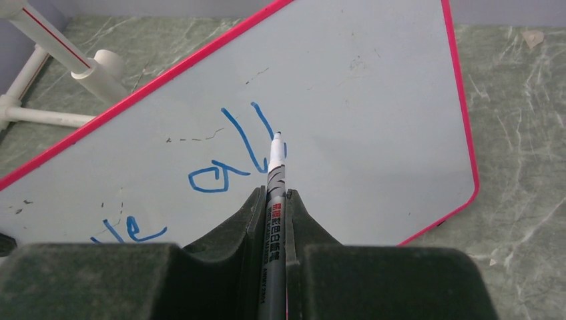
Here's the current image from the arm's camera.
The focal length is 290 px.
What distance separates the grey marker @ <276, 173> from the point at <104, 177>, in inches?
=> 5.9 in
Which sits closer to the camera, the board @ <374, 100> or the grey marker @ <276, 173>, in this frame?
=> the grey marker
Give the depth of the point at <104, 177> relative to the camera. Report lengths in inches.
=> 8.6 in
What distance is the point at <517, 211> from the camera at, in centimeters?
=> 36.5 cm
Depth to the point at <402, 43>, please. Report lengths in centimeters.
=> 22.7 cm
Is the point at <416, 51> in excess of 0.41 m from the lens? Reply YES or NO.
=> NO
